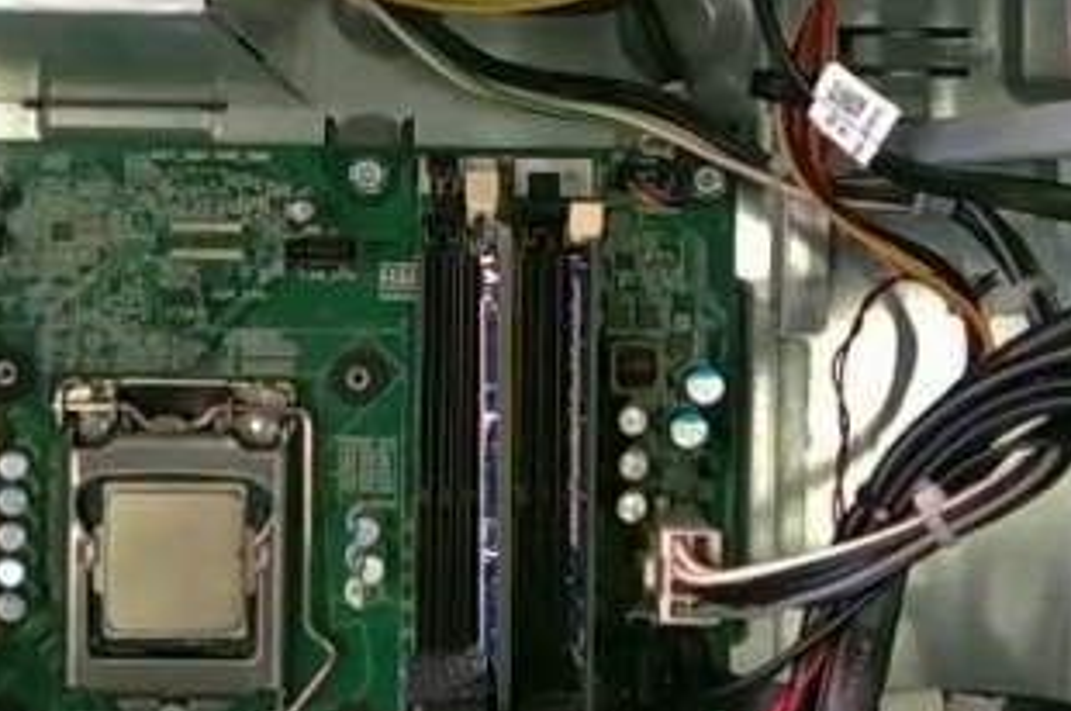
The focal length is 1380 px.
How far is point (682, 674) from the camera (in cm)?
27.2
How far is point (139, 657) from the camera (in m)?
0.285
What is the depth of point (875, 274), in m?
0.304
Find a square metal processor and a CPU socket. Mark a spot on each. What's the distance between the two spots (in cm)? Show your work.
Square metal processor: at (171, 536), depth ≈ 28.4 cm
CPU socket: at (181, 460), depth ≈ 28.5 cm
Offset in the image plane ≈ 1.6 cm
Depth offset = 28.5 - 28.4 = 0.1 cm
Total distance = sqrt(offset in the image plane^2 + depth offset^2) = sqrt(1.6^2 + 0.1^2) = 1.6 cm
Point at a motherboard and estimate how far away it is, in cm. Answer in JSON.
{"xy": [32, 443], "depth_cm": 28.9}
